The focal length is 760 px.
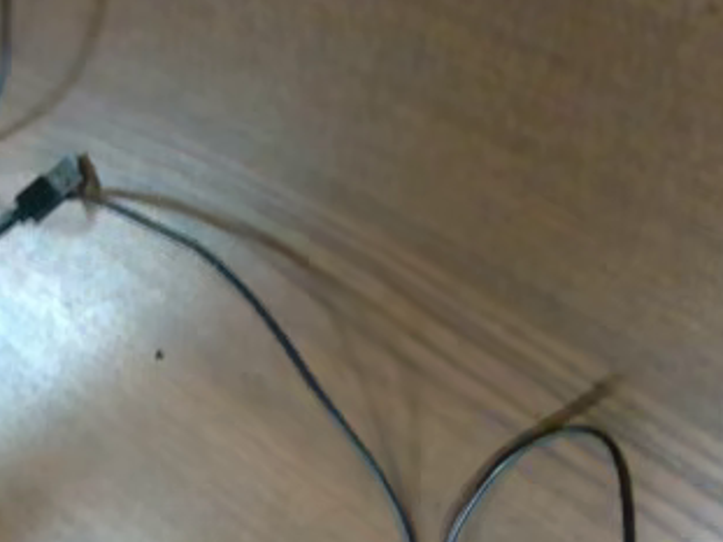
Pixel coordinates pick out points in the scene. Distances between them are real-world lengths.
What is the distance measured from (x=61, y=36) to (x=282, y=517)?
8.96 inches

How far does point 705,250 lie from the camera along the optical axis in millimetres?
233

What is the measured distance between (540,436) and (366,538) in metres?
0.09

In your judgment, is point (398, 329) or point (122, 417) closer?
point (398, 329)

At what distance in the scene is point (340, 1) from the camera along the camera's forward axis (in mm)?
265

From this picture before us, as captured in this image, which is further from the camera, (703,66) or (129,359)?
(129,359)

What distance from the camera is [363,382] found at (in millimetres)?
289

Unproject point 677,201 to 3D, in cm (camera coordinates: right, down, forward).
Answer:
(9.4, -2.1, 23.4)

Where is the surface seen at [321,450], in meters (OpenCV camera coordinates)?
(-0.016, 0.073, 0.303)

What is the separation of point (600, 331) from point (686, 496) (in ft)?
0.20

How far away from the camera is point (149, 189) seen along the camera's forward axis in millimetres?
314

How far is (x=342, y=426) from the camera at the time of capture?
0.29 metres

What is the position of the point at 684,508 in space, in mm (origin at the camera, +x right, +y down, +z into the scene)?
(104, 77, 249)

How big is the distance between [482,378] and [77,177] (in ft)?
0.64

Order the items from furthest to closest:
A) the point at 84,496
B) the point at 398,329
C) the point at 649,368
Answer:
the point at 84,496 → the point at 398,329 → the point at 649,368

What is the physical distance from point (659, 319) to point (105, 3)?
0.795ft

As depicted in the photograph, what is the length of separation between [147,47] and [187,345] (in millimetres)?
124

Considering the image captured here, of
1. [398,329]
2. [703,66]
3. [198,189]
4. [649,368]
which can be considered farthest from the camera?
[198,189]

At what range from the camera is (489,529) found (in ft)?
0.92

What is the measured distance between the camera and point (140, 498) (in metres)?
0.35

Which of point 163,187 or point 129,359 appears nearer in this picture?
point 163,187

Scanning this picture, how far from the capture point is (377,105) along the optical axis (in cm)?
26.7

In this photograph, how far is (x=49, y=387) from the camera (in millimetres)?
363
